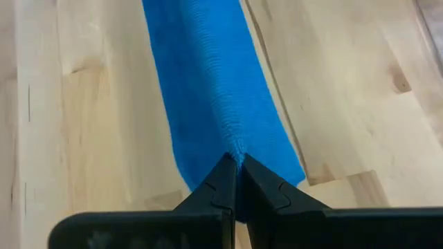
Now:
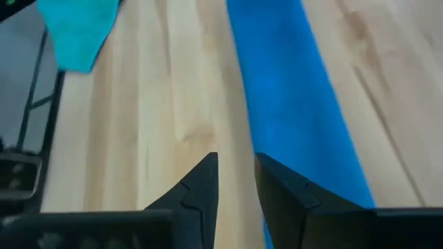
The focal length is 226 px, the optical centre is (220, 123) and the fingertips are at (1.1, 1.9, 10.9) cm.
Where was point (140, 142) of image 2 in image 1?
[20, 80]
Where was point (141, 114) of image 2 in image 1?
[20, 47]
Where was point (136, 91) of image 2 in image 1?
[13, 17]
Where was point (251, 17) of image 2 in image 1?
out of view
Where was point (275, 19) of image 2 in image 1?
out of view
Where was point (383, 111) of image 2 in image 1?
[263, 38]
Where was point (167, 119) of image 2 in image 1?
[52, 52]
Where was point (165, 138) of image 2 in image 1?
[50, 73]
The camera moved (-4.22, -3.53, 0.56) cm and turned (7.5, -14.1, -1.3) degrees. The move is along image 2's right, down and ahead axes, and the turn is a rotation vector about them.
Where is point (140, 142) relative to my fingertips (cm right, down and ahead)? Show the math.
In image 1: (20, 80)
Lens distortion: small
Corrected for the turn = (20, 80) rotated by (-7.5, 14.1, 1.3) degrees = (105, 111)
Disparity in x = 105 - 140 = -35 px
Pixels from centre = 105 - 220 = -115 px
Depth = (focal length * move right - pixels from centre * move ahead) / disparity = (226 * (-4.22) - (-115) * 0.56) / (-35) = (-953.72 - (-64.4)) / (-35) = -889.32 / (-35) = 25.4 cm
Right of the camera = (x - centre x) * depth / focal length = (140 - 220) * 25.4 / 226 = -9.0 cm
Down from the camera = (y - centre y) * depth / focal length = (142 - 123) * 25.4 / 226 = 2.1 cm
Offset = (right, down, depth) - fingertips = (-9.0, 2.1, 25.4) - (1.1, 1.9, 10.9) = (-10.1, 0.2, 14.5) cm
Between the fingers? no
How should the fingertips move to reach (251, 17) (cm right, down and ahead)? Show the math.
In image 1: out of view, so can't triangulate
Depth ~ 24.1 cm
Right of the camera = (x - centre x) * depth / focal length = (251 - 220) * 24.1 / 226 = 3.3 cm
Down from the camera = (y - centre y) * depth / focal length = (17 - 123) * 24.1 / 226 = -11.3 cm
Offset = (right, down, depth) - fingertips = (3.3, -11.3, 24.1) - (1.1, 1.9, 10.9) = (2.2, -13.2, 13.2) cm
Between the fingers? no
